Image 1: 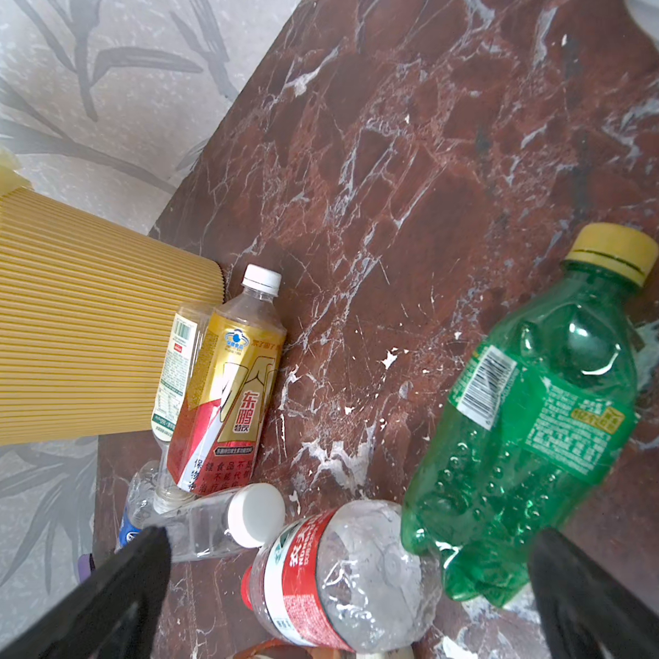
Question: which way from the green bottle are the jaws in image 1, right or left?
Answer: left

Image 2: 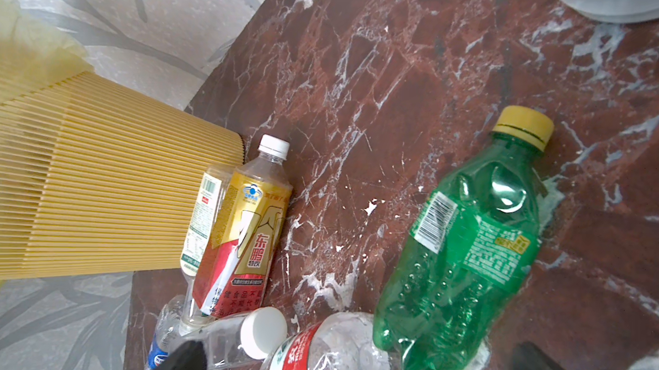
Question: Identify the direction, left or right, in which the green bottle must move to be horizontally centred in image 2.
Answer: left

